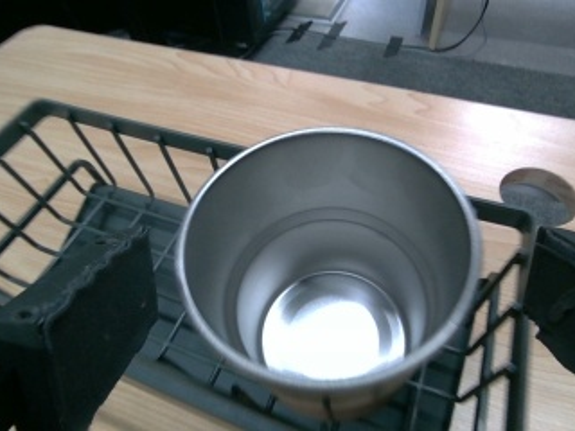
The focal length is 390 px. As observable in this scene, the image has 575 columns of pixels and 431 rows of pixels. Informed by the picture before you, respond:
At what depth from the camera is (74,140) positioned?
33.7 cm

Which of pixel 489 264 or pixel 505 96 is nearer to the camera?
pixel 489 264

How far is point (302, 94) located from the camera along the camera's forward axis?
339mm

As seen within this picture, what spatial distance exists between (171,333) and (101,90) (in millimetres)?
273

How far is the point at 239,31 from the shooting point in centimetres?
132.5

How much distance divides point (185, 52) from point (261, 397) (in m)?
0.340

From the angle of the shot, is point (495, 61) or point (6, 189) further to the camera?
point (495, 61)

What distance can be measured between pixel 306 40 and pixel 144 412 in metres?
1.486

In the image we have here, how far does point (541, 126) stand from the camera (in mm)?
285

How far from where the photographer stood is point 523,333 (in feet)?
0.323

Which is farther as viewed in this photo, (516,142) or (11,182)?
(11,182)

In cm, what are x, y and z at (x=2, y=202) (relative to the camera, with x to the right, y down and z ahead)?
(-21.5, -1.0, 30.5)

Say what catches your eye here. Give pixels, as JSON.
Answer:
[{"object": "wire basket", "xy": [42, 191]}, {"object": "metal cup", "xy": [327, 270]}]

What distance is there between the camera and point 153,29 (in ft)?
4.309

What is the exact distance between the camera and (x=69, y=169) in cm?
22.4

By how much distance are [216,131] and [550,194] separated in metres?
0.255

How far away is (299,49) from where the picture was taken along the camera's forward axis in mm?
1439

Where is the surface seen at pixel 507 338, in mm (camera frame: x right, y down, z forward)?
(118, 66, 202)
